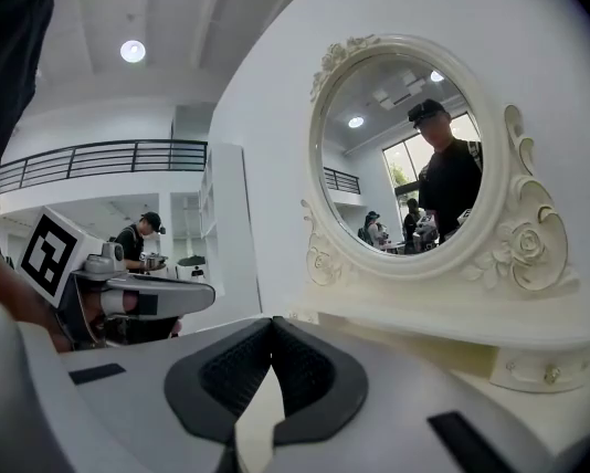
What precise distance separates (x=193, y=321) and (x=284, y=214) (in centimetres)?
85.2

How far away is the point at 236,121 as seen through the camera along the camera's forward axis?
1.323m

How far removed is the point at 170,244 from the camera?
2.429 metres

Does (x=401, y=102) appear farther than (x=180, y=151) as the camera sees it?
No

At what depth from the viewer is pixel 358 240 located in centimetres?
45.8

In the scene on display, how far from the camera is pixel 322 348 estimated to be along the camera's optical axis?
6.8cm

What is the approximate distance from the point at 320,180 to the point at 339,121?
0.208m

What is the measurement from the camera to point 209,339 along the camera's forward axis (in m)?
0.068

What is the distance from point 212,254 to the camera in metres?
1.557

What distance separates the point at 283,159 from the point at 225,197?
560 millimetres

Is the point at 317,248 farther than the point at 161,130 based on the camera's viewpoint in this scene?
No

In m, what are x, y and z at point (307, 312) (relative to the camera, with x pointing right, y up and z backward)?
(0.037, -0.206, -0.435)

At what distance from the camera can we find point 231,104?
1484 mm

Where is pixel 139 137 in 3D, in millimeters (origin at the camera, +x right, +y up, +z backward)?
(-3127, 2068, -2256)

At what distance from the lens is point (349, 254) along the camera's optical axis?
446 mm

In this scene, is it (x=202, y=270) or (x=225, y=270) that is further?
(x=202, y=270)

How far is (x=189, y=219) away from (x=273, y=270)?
3.472 meters
